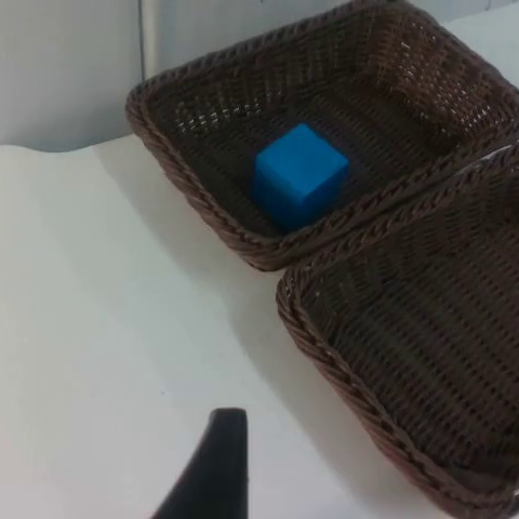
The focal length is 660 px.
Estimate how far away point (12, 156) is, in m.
0.56
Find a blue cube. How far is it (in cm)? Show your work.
Position in the image: (301, 172)
Edges: (265, 212), (328, 144)
Size in pixels = sqrt((328 - 265)**2 + (212 - 144)**2) = 93 px
True size ~ 7.0 cm
Distance = focal length * true size / size in pixels = 660 * 7.0 / 93 = 49.7 cm
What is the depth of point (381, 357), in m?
0.46
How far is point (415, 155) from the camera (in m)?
0.57
